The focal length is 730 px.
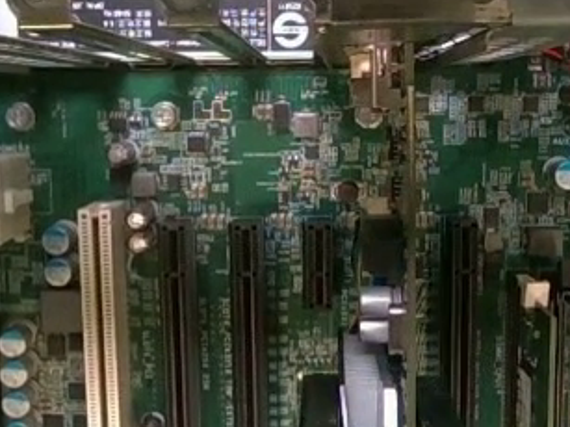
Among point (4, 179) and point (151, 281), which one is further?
point (151, 281)

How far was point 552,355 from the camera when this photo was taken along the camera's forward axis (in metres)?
0.21

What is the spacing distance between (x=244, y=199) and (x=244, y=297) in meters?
0.03

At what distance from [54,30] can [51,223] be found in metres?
0.12

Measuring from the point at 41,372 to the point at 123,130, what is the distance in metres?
0.08

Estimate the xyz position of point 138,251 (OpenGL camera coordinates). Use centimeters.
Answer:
(-4.1, -1.0, -20.7)

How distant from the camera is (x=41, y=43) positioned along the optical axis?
137 millimetres

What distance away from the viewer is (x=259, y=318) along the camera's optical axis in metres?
0.21

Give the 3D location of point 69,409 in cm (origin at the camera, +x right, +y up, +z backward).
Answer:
(-6.4, -5.8, -22.3)

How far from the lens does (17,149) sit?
214 millimetres

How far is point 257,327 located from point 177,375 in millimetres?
28

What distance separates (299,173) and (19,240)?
83 millimetres

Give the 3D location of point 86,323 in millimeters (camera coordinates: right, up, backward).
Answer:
(-56, -31, -210)

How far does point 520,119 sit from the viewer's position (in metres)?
0.21

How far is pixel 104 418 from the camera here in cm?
21.2

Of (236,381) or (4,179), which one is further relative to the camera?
(236,381)

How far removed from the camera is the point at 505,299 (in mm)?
215

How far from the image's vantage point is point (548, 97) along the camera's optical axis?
0.20m

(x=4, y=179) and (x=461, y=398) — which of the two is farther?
(x=461, y=398)

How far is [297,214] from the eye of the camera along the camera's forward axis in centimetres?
21.3

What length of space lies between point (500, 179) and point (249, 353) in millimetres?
89
